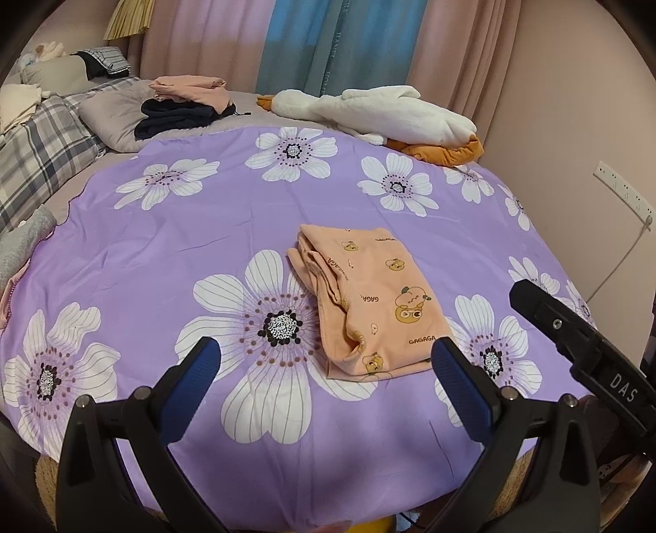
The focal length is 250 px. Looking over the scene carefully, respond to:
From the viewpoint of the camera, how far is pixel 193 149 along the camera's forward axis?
56.7cm

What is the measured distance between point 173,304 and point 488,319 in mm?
460

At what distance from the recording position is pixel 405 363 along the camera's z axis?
25.1cm

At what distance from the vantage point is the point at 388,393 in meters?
0.237

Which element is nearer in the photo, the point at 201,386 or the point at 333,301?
the point at 201,386

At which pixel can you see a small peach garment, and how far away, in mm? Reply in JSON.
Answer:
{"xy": [369, 303], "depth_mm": 295}

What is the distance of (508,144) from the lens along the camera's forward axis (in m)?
1.150

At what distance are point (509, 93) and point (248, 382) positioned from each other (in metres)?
1.960

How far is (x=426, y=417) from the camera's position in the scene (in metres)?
0.218

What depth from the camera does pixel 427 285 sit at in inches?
12.23

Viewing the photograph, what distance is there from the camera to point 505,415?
0.178 ft

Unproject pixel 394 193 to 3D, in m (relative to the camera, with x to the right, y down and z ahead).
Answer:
(0.169, -0.191, 0.614)

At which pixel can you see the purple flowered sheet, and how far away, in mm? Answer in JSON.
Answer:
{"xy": [163, 245], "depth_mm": 318}

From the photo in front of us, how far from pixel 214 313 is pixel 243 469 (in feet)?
0.565

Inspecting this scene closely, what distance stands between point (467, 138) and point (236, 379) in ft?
2.733

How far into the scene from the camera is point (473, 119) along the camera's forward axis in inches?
49.44

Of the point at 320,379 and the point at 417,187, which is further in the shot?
the point at 417,187

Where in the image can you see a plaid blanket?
(41, 156)

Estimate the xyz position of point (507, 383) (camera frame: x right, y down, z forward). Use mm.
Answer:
(252, 162, 261)
